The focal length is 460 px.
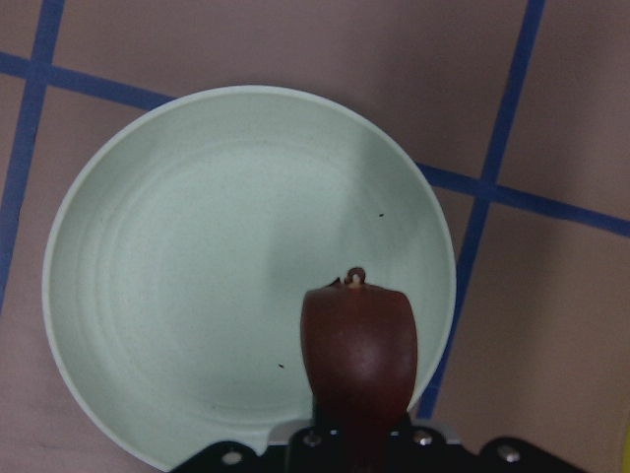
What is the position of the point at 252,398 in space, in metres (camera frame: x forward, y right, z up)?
(0.247, -0.036, -0.088)

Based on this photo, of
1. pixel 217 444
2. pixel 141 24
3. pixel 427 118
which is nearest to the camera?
pixel 217 444

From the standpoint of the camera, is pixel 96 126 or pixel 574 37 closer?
pixel 96 126

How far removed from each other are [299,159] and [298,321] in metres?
0.087

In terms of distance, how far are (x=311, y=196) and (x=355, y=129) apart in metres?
0.042

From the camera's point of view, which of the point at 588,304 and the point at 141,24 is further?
the point at 588,304

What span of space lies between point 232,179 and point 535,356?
20.5 cm

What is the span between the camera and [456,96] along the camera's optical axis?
24.9cm

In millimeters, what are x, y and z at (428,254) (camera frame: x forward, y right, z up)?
(242, 58, -10)

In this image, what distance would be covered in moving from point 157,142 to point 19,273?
99 mm

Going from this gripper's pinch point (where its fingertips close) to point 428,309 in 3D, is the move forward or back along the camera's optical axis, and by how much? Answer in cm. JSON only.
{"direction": "forward", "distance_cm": 8.4}

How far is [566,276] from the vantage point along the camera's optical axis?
270 mm

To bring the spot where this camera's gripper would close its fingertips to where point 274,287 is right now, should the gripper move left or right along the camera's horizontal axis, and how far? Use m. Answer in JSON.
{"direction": "left", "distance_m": 0.036}

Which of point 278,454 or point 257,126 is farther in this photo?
point 257,126

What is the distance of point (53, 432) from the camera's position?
0.239 metres

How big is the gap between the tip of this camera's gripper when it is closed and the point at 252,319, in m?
0.096

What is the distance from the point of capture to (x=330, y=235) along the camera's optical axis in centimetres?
24.5

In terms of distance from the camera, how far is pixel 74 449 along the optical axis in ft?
0.791

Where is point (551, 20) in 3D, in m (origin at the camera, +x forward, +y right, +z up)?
(0.251, 0.129, 0.119)

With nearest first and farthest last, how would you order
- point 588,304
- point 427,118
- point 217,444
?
point 217,444
point 427,118
point 588,304

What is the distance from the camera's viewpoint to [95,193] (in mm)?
212

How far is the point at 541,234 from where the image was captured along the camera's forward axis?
26.5 centimetres

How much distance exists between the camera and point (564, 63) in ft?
0.837

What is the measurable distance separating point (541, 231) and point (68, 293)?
0.837 feet

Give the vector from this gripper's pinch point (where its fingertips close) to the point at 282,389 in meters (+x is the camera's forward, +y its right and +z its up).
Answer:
(0.088, -0.032, -0.026)

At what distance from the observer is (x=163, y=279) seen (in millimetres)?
234

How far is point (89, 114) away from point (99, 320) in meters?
0.102
